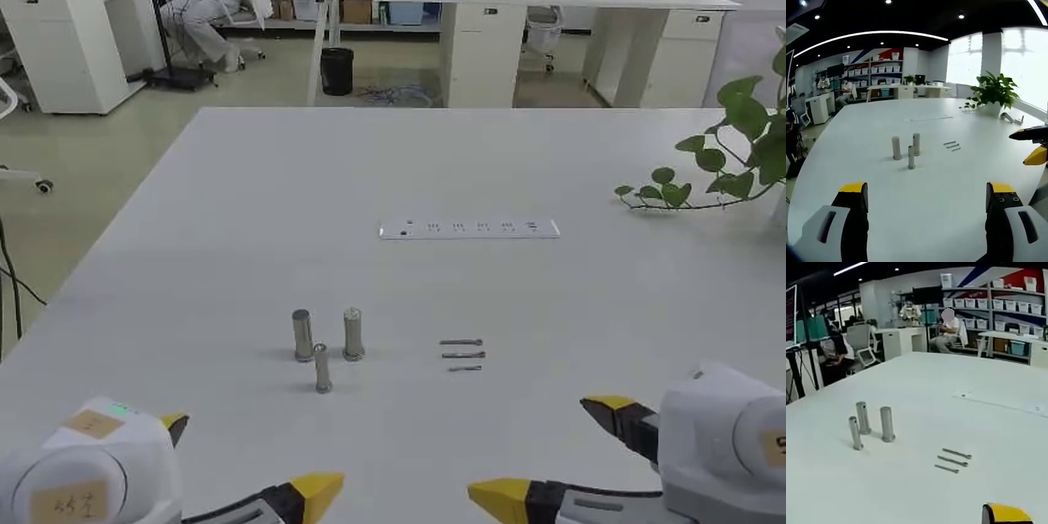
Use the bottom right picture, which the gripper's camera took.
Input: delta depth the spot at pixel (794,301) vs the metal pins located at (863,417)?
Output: Approx. 20.5 cm
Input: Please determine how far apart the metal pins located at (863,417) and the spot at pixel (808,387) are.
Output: Approx. 198.3 cm
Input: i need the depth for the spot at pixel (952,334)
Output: Approx. 440.0 cm
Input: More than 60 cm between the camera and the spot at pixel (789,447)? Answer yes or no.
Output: No
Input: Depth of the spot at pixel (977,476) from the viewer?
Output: Approx. 27.1 cm
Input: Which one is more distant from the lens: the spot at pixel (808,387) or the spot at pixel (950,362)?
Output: The spot at pixel (808,387)
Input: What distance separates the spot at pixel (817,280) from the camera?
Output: Approx. 160.5 cm
